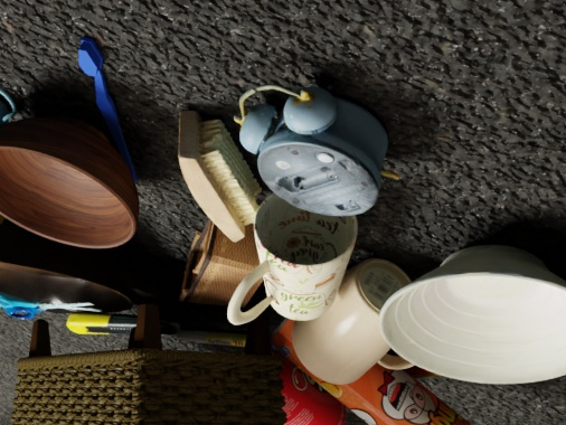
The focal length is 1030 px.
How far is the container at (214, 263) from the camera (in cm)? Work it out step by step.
Edge pixels: (207, 220), (207, 305)
True size across the view ≈ 7.6 cm
Apparent size = 305 - 220 = 85 px
Depth = focal length * true size / apparent size = 1030 * 7.6 / 85 = 92.1 cm
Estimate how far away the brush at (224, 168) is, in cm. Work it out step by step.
Edge pixels: (181, 111), (248, 233)
True size across the view ≈ 11.0 cm
Apparent size = sqrt((248 - 181)^2 + (233 - 111)^2) = 139 px
Depth = focal length * true size / apparent size = 1030 * 11.0 / 139 = 81.5 cm
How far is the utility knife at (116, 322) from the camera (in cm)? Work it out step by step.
Edge pixels: (65, 323), (176, 324)
True size across the view ≈ 13.1 cm
Apparent size = sqrt((176 - 65)^2 + (324 - 323)^2) = 111 px
Depth = focal length * true size / apparent size = 1030 * 13.1 / 111 = 121.6 cm
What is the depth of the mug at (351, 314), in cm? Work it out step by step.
Edge pixels: (306, 371), (407, 276)
True size across the view ≈ 12.3 cm
Apparent size = sqrt((407 - 306)^2 + (371 - 276)^2) = 139 px
Depth = focal length * true size / apparent size = 1030 * 12.3 / 139 = 91.1 cm
